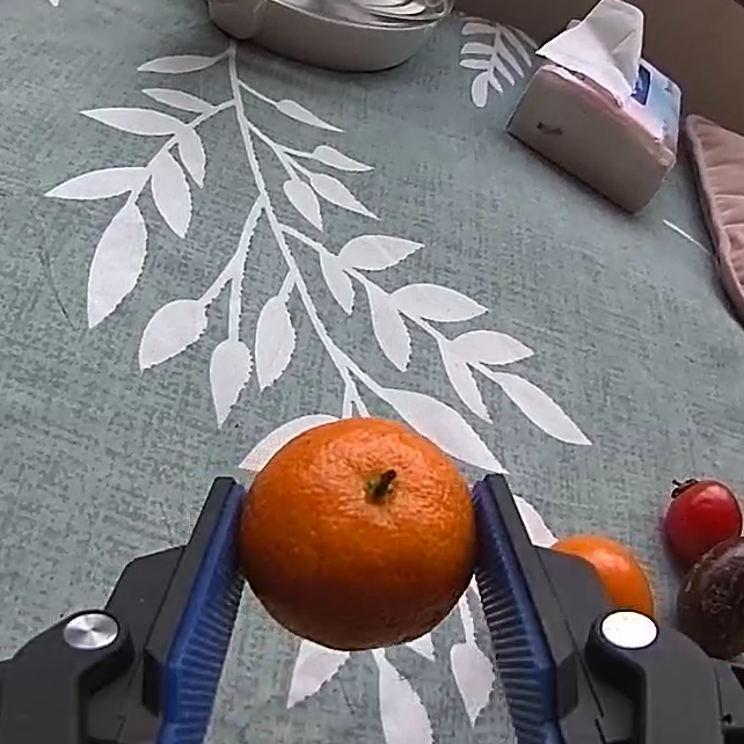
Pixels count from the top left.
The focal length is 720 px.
Two claims: the tissue pack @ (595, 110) is to the left of the small orange @ (356, 529), or the tissue pack is to the right of the small orange @ (356, 529), from the camera's view. Which direction appears in the true claim: left or right?
right
Where should a robot be, right or left of the tissue pack, to push it away from the side edge of the picture it's nearest?
right
Using a camera frame where z increases straight out from the lens, is the z value of the tissue pack larger than that of the small orange @ (356, 529)?
yes
If the gripper always grabs whichever remaining object is closest to the camera, would it grab the tissue pack later than the small orange @ (356, 529)?
yes
Which of the small orange @ (356, 529) or the tissue pack would a wiper moving downward from the image's top border reach sooner?
the tissue pack
Pushing a blind up over this picture from the bottom, which disappears first: the small orange @ (356, 529) or the tissue pack?
the small orange
